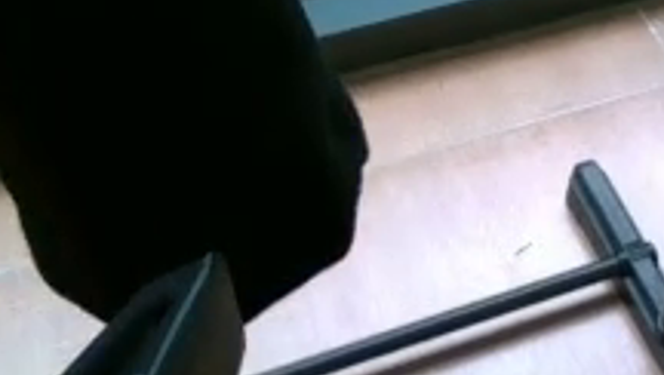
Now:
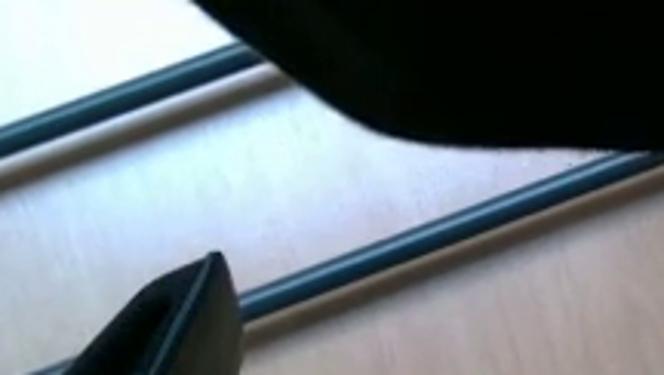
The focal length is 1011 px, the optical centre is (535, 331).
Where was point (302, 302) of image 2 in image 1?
out of view
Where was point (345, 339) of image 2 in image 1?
out of view
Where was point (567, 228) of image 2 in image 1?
out of view
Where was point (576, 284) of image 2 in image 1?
out of view
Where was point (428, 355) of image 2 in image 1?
out of view
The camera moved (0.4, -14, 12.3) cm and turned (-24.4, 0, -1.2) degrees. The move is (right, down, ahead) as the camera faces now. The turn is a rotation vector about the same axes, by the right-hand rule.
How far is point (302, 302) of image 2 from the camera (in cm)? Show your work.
Match in image 1: out of view, so can't triangulate
Depth ~ 64.7 cm
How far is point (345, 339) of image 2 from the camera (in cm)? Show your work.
Match in image 1: out of view, so can't triangulate
Depth ~ 65.9 cm
